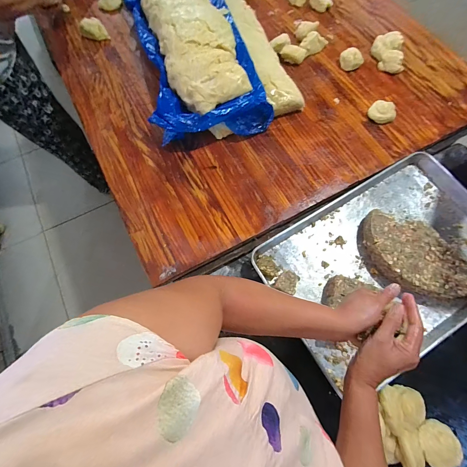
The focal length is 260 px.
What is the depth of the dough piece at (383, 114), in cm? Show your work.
Edge pixels: (366, 112), (396, 112)
Actual span: about 9.1 cm
Apparent span = 396 - 366 = 30 px
Distance = focal length * actual span / apparent span = 260 * 9.1 / 30 = 78.9 cm
